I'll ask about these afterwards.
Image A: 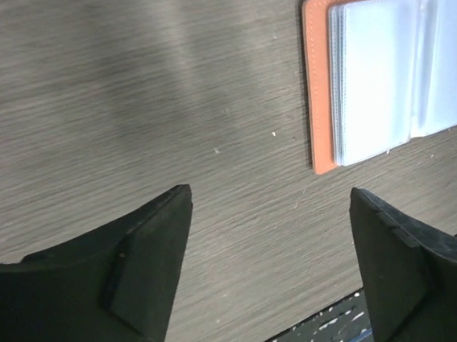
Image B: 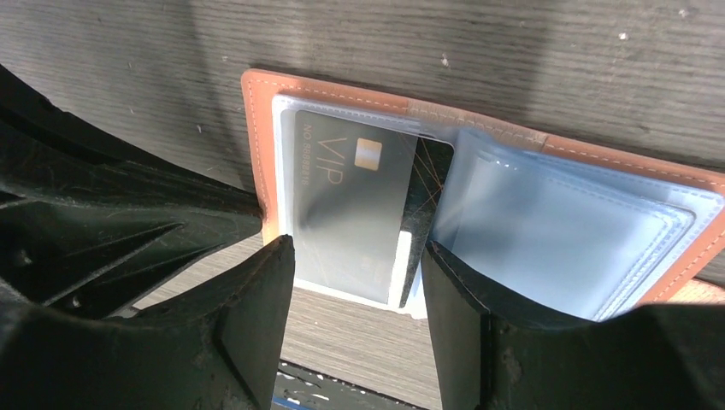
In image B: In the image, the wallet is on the right.
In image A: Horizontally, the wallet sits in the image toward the right.
